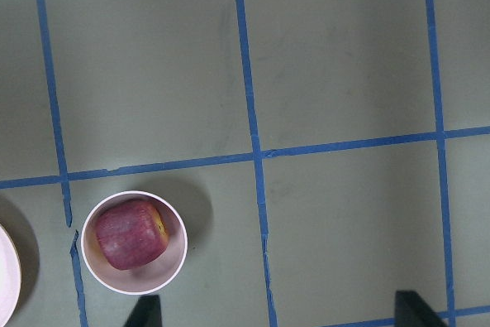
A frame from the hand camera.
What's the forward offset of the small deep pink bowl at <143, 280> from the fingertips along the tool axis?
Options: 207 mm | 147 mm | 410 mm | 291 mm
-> 291 mm
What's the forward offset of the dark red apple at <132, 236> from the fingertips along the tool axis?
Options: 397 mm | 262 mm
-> 262 mm
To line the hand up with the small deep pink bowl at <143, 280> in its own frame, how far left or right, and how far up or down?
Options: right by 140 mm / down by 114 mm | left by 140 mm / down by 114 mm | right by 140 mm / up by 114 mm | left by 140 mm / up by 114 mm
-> left by 140 mm / down by 114 mm
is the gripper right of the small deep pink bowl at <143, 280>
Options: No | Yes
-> Yes
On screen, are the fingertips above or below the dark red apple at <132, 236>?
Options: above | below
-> below
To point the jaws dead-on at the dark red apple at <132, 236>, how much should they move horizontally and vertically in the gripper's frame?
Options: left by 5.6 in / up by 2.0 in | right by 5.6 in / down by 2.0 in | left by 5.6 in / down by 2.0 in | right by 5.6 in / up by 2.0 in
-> left by 5.6 in / down by 2.0 in
